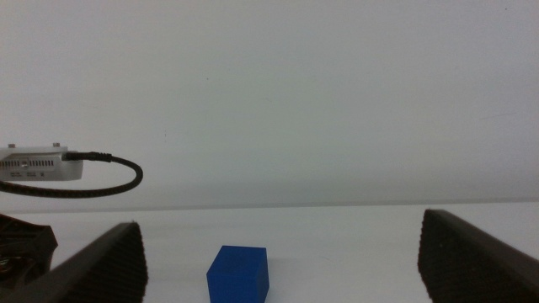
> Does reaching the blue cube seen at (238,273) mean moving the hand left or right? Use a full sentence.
With respect to the fingers, the blue cube seen at (238,273) is located on the left.
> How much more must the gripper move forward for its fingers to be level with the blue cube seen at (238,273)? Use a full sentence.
The along-axis distance from the fingertips to the blue cube seen at (238,273) works out to 21.3 cm.
